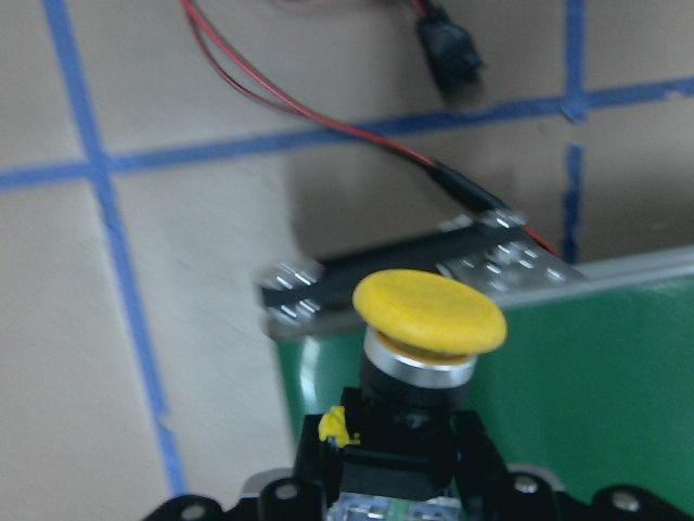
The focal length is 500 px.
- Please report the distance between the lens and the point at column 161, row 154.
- The distance from the camera to the point at column 161, row 154 is 0.249 m.
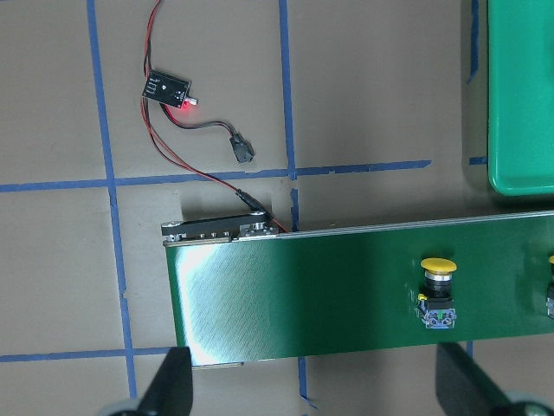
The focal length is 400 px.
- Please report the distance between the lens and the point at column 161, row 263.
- The distance from the camera to the point at column 161, row 263 is 0.545 m.
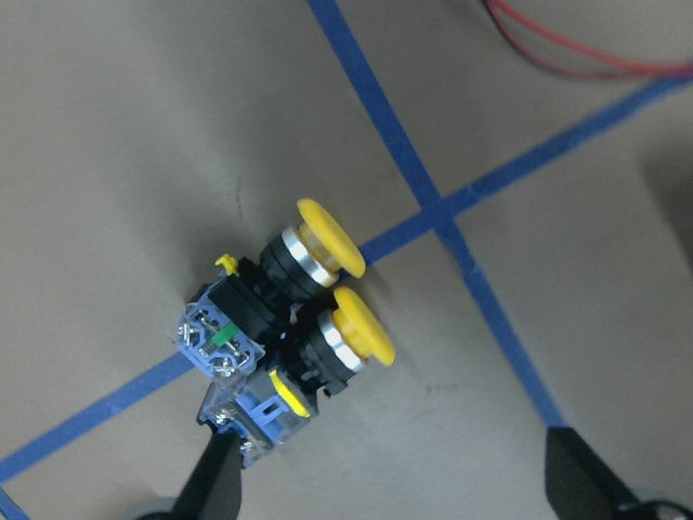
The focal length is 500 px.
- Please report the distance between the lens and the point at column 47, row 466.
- The distance from the camera to the point at column 47, row 466 is 0.232 m.
